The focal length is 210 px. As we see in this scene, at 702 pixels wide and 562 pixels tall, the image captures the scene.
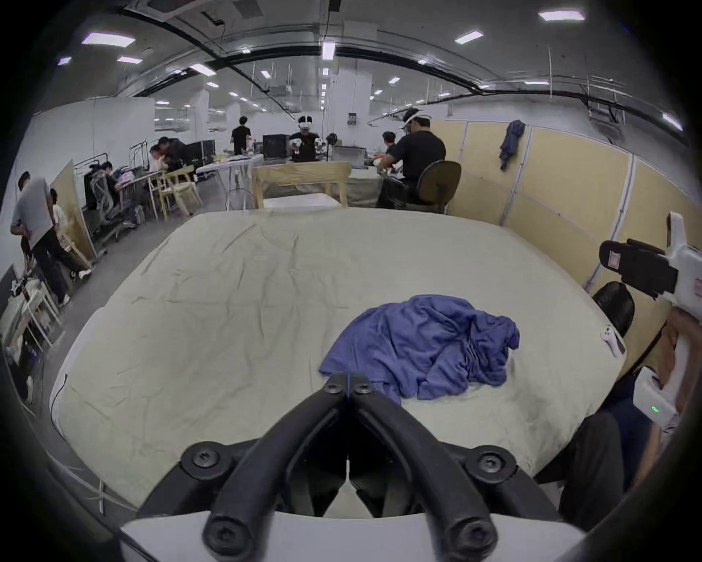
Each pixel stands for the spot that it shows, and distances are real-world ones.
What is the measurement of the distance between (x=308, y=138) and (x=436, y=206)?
7.269 ft

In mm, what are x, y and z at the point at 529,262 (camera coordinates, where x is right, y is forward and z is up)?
(841, 744, 91)

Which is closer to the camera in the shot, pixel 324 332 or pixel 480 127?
pixel 324 332

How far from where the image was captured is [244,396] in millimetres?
271

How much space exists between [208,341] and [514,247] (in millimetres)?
1301

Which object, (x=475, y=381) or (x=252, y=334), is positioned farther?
(x=252, y=334)

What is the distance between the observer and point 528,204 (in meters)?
1.23

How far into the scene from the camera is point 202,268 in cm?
51.8

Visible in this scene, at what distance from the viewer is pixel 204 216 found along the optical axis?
0.86m

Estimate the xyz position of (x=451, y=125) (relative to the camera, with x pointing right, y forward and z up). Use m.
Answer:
(1.325, 2.031, 2.064)

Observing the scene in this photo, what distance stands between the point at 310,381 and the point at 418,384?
0.586 ft

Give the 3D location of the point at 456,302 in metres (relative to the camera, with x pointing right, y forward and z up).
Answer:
(0.213, 0.388, -0.042)

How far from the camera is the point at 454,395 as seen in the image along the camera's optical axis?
0.29 metres

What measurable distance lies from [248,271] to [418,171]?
145.0 cm

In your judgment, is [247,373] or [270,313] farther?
[270,313]

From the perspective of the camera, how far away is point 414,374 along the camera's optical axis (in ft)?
1.04

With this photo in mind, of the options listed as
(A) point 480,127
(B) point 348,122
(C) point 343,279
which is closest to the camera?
(C) point 343,279

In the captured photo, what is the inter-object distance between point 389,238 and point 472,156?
2.04 m

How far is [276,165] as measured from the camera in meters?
0.82

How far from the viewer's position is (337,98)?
443.5 centimetres

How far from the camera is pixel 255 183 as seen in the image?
0.95 metres

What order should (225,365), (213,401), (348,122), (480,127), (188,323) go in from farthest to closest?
(348,122), (480,127), (188,323), (225,365), (213,401)

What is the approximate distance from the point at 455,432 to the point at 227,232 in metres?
0.91
